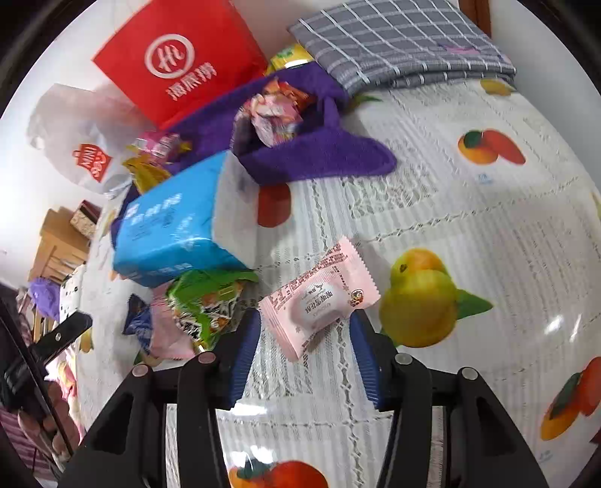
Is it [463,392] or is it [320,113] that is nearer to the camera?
[463,392]

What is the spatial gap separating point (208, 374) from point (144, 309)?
0.612ft

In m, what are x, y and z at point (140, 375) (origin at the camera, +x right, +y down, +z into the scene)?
(-0.058, 0.042, 0.058)

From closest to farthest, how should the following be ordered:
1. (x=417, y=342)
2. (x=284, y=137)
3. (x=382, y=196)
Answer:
(x=417, y=342), (x=382, y=196), (x=284, y=137)

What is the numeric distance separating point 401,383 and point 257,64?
0.42m

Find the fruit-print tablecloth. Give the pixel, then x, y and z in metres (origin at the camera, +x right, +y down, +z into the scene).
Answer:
[470,233], at (0.118, -0.016, 0.135)

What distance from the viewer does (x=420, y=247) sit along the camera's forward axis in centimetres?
14.6

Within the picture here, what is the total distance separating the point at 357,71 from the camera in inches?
8.11

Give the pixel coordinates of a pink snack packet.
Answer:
(319,298)

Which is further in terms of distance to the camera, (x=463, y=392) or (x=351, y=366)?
(x=351, y=366)

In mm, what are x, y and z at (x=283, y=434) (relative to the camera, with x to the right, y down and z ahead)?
(-15, 122, 123)

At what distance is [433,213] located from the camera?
15.1 cm

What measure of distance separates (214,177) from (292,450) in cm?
20.5

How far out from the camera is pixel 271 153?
183mm

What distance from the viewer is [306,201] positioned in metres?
0.19

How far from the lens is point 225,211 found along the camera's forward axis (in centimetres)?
16.0

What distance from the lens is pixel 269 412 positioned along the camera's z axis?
0.433 ft

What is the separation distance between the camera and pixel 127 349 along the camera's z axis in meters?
0.20

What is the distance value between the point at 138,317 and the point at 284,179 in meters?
0.20
